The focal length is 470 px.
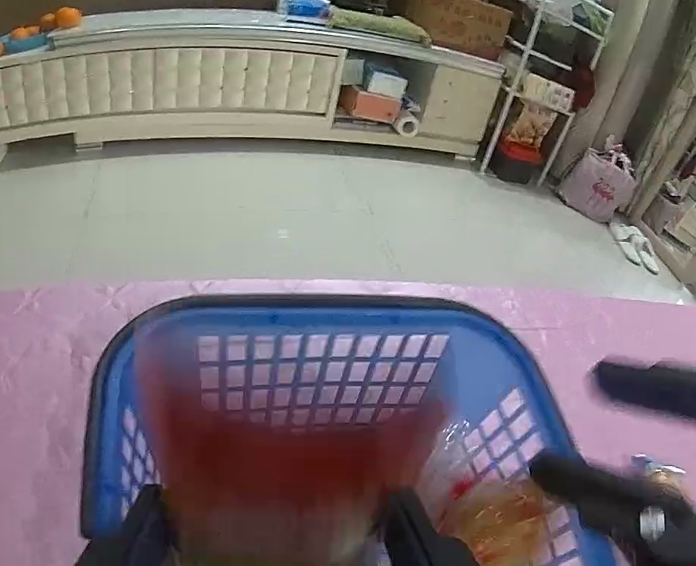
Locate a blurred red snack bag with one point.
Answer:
[290, 448]

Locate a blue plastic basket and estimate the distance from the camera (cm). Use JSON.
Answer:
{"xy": [116, 410], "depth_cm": 13.8}

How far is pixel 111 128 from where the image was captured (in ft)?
4.083

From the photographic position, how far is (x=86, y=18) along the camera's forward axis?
115.1 cm

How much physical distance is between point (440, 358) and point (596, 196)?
1796 millimetres

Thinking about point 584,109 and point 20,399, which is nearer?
point 20,399

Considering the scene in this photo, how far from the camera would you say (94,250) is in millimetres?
972

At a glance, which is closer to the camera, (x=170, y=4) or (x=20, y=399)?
(x=20, y=399)

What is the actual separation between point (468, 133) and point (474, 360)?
159.7 cm

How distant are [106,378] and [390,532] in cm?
10.8

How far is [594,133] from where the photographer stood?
162.9cm

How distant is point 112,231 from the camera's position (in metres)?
1.033

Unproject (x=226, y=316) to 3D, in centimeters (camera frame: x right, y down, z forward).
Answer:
(-4.7, 1.3, 17.7)

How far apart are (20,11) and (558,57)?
186.5cm

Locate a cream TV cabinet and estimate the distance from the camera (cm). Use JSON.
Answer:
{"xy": [192, 83], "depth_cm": 125.2}

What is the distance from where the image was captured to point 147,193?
1.167m

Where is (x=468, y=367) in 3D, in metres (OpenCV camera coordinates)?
(0.057, 0.037, 0.210)

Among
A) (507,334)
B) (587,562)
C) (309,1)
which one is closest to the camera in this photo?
(587,562)

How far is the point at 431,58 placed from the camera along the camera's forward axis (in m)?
1.384

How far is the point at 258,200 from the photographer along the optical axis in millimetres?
1235
